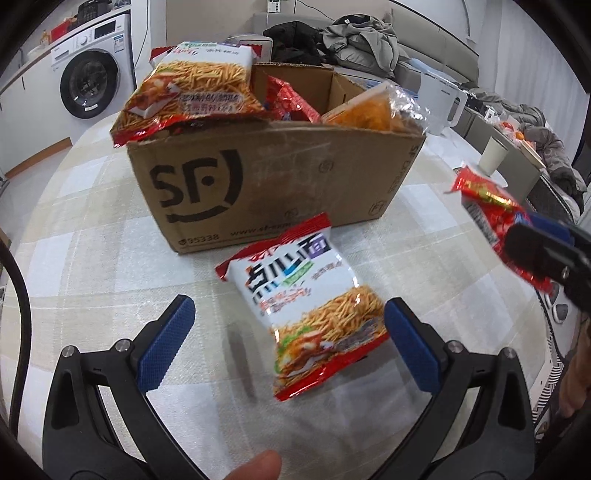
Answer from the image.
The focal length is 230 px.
The distance from the camera to the point at <376, 393> is 15cm.
Given the cardboard SF box located at <277, 177> and the point at <297, 129>, the farther one from the lens is the cardboard SF box located at <277, 177>.
A straight line from the point at <141, 261> to the cardboard SF box located at <277, 177> would be 16cm long.
The point at <141, 261> lies at roughly 20cm from the camera.
